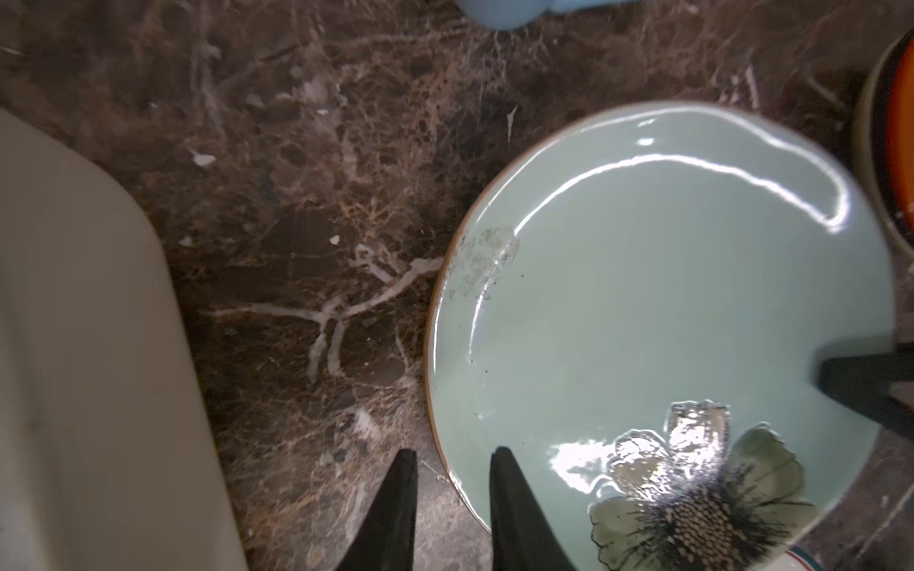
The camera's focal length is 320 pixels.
remaining fingertip advance to the plate at (x=643, y=306), in m? Tell me briefly. 0.064 metres ahead.
What left/right and up/down correction puts the plate at (x=643, y=306) dead ahead of the jaws, in m? Answer in a sentence. Move 0.088 metres to the right and 0.014 metres up.
